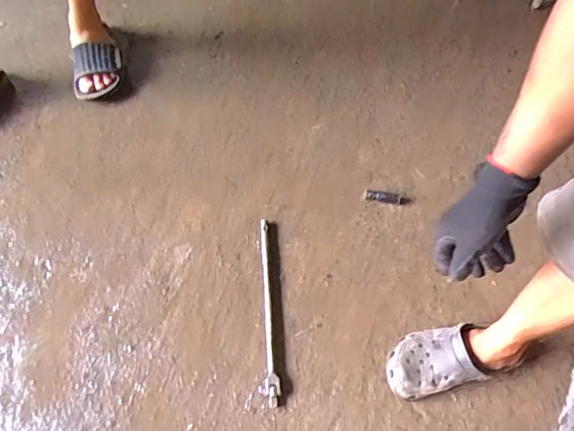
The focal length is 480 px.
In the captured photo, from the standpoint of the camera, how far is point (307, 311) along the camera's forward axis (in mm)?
960

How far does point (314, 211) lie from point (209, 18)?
2.191ft

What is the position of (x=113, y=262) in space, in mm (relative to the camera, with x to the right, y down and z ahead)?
(-360, 97, 999)

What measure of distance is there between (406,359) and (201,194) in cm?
55.1

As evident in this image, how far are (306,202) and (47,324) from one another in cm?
58.1

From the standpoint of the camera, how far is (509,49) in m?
1.301

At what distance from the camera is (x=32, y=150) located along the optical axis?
1115mm

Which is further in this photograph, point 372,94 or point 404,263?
point 372,94

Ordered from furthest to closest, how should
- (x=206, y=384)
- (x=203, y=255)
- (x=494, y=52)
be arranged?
1. (x=494, y=52)
2. (x=203, y=255)
3. (x=206, y=384)

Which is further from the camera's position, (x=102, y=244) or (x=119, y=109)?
(x=119, y=109)

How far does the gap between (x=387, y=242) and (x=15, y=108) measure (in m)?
0.945

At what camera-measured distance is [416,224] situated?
1064 millimetres

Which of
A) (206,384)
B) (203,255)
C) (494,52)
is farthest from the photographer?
(494,52)

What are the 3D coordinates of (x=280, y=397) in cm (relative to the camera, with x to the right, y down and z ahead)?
(-1.3, 33.1, 87.6)

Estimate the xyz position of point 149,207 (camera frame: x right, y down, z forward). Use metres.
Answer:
(-0.302, -0.017, 1.058)

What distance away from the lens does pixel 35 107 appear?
1.188m

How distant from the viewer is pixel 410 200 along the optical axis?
1.094 m

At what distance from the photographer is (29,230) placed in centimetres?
102.5

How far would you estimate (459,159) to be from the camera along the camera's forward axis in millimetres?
1132

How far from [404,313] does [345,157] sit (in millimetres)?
391

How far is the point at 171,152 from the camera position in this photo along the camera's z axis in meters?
1.128

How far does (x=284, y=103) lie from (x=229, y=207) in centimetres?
33.2

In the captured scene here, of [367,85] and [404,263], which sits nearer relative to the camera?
[404,263]
